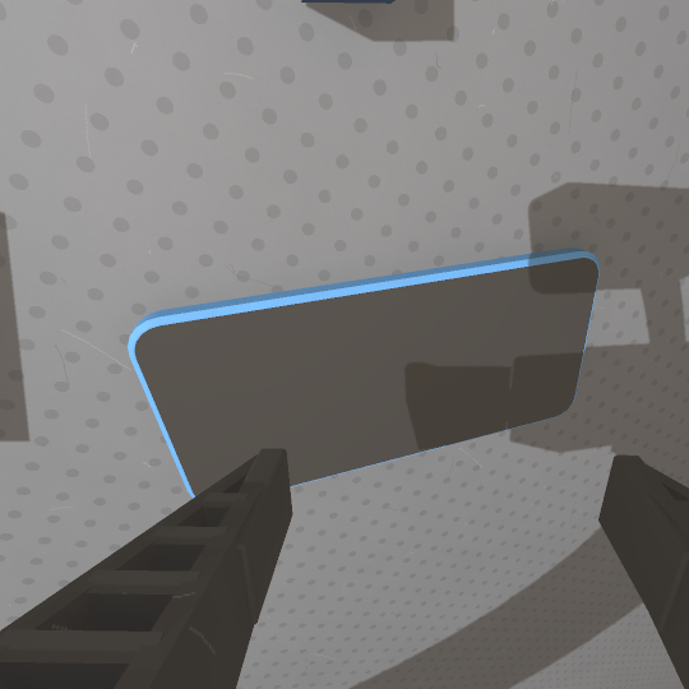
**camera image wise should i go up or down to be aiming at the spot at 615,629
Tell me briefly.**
Down from the camera's view.

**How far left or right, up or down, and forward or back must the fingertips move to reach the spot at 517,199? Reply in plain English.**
2.9 centimetres right, 5.0 centimetres up and 8.2 centimetres forward, relative to the hand.

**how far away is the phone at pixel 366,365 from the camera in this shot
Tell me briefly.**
Close to 14.8 centimetres.

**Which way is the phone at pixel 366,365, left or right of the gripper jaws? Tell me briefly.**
Easy: left.

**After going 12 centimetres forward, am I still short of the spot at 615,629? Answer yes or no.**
Yes

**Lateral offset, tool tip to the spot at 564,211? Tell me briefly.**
Probably 4.8 centimetres right.

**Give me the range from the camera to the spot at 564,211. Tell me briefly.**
Around 15.2 centimetres.

